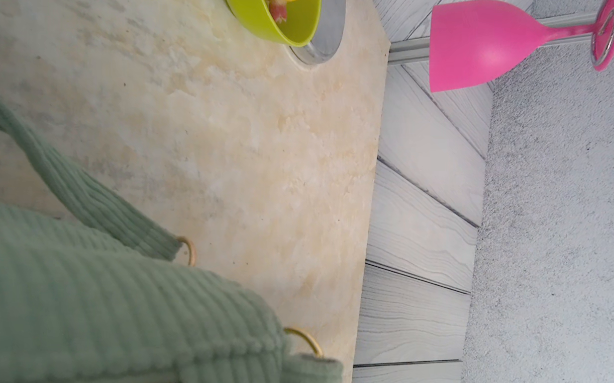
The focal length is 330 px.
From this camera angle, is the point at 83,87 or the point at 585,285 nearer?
the point at 83,87

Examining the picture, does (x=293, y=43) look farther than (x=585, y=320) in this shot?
No

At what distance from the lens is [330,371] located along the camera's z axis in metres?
0.08

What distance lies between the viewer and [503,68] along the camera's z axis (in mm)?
381

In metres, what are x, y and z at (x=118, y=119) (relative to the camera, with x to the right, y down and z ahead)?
(-0.118, -0.040, 0.223)

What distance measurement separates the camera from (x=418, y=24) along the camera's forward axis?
695 millimetres

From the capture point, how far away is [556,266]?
587mm

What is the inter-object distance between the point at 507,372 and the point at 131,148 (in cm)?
70.8

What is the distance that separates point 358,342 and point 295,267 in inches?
14.96

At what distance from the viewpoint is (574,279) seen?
0.57 meters

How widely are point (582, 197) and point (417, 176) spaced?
28.7 cm

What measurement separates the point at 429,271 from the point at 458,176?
0.19m

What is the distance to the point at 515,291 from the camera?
1.996 ft

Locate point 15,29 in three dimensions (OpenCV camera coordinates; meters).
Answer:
(-0.140, -0.071, 0.179)

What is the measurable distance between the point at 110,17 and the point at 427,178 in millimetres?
610

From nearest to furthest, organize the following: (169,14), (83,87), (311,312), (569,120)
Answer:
1. (83,87)
2. (169,14)
3. (311,312)
4. (569,120)

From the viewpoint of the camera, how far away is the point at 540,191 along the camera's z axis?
620mm

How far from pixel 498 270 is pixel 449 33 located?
0.45m

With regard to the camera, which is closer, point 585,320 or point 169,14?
point 169,14

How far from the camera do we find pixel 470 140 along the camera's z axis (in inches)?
26.71

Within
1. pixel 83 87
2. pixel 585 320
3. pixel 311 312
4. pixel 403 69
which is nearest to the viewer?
pixel 83 87

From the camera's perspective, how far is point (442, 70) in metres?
0.39

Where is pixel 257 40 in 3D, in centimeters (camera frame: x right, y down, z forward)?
(-4.6, -13.1, 34.7)
